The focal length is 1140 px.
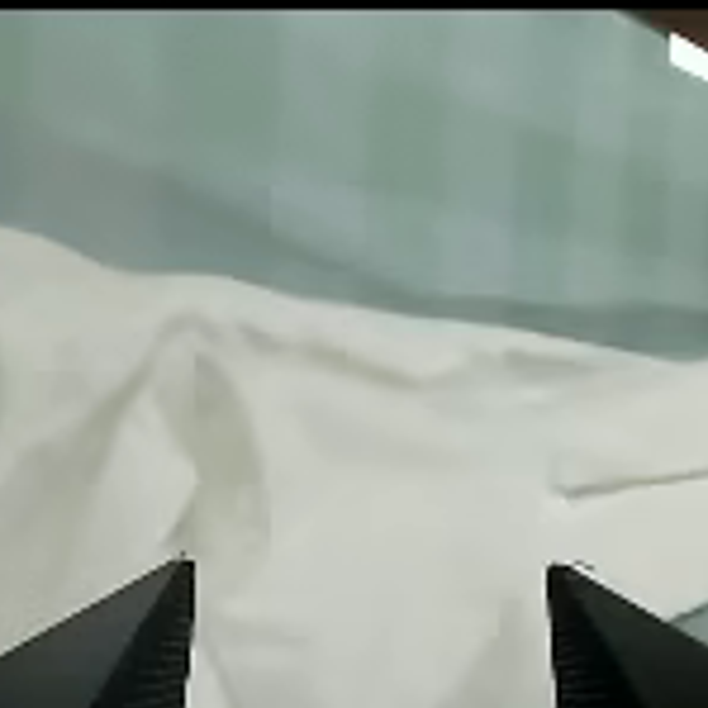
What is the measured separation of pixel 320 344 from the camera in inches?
13.13

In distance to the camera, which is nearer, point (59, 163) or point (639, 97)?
point (59, 163)

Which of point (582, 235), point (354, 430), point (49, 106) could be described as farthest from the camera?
point (582, 235)

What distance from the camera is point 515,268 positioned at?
1.325 feet

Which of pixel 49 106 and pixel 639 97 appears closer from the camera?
pixel 49 106

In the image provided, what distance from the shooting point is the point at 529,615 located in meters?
0.416

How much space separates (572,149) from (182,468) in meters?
0.210

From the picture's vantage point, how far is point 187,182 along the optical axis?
0.977 ft

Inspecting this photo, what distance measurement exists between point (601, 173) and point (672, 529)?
16.3 cm

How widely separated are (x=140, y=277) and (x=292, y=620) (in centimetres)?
11.0

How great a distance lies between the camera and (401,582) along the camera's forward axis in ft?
1.191

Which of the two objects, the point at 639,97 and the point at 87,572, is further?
the point at 639,97

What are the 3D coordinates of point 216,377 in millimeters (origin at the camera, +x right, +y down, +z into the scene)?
(-37, 6, 305)

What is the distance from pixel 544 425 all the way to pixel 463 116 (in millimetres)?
118

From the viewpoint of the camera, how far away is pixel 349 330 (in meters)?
0.342

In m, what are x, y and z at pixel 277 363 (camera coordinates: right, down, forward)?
(-0.021, 0.003, 0.321)

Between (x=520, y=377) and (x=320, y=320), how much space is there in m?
0.104

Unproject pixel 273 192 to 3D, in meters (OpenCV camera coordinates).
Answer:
(-0.022, -0.044, 0.319)

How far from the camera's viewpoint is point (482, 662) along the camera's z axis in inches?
15.63

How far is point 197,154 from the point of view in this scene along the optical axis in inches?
11.81

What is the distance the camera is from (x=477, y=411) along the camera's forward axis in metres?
0.392

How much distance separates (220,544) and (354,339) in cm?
7.5

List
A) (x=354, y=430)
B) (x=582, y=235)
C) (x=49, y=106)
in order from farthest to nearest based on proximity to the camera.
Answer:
1. (x=582, y=235)
2. (x=354, y=430)
3. (x=49, y=106)
